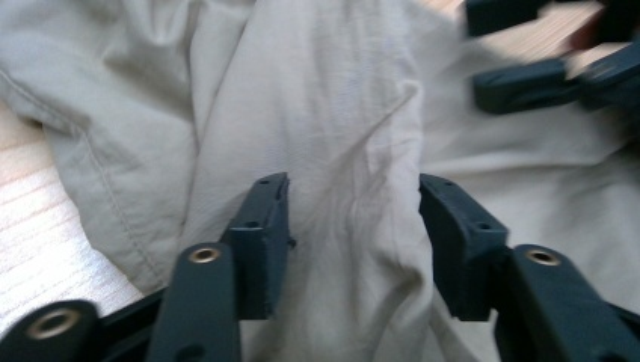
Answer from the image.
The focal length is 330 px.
The distance from the camera to pixel [581, 145] is 19.0 cm.
The distance from the camera to pixel [301, 64] is 17.6 cm.
The direct distance between pixel [581, 145] and pixel [314, 168] works out to 16.1 cm.
The camera is separated from pixel [314, 168] by 15.2 cm.
